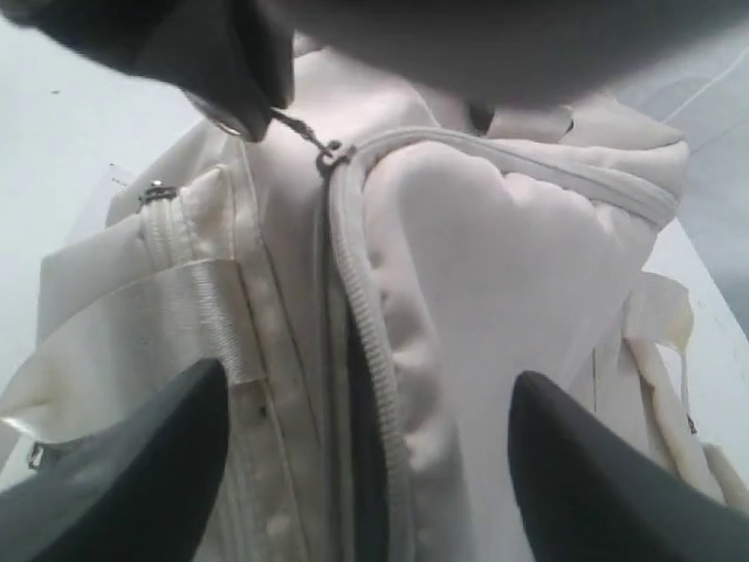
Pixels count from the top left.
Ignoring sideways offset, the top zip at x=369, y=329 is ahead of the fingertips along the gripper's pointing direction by 1.7 cm.
